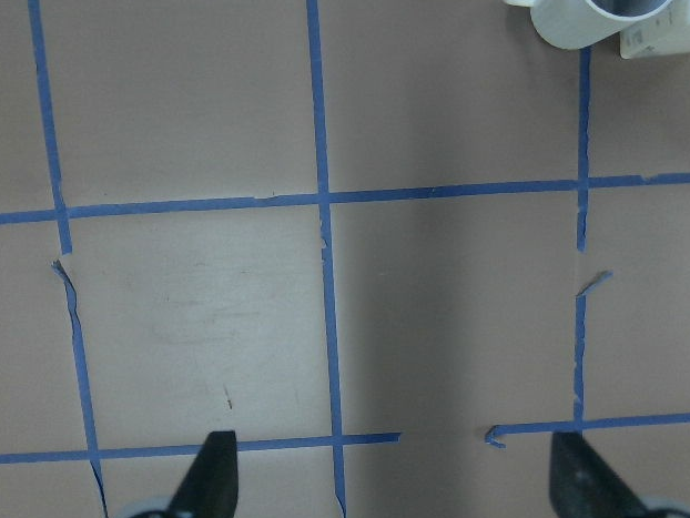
closer one? the cup at pixel (x=597, y=18) / the spot at pixel (x=9, y=166)
The cup at pixel (x=597, y=18)

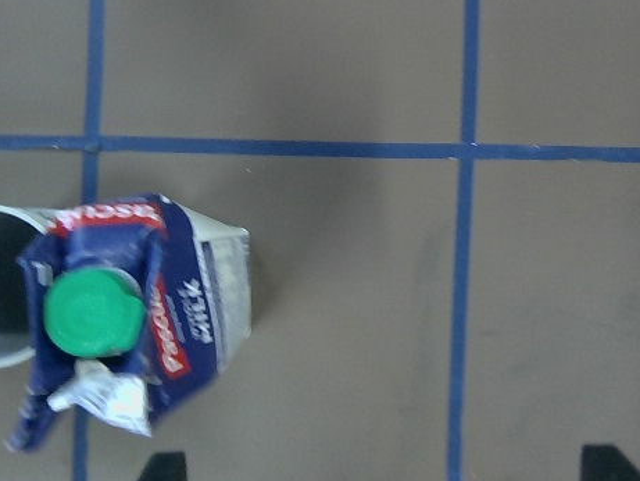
closer one? the spot at pixel (x=6, y=22) / the milk at pixel (x=135, y=319)
The milk at pixel (x=135, y=319)

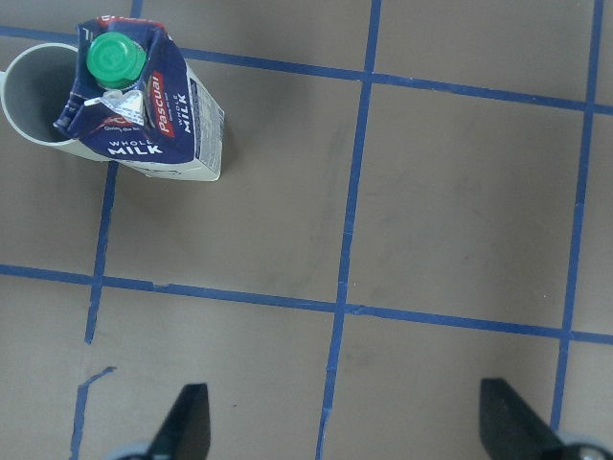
closer one? the spot at pixel (x=47, y=144) / the milk at pixel (x=145, y=106)
The milk at pixel (x=145, y=106)

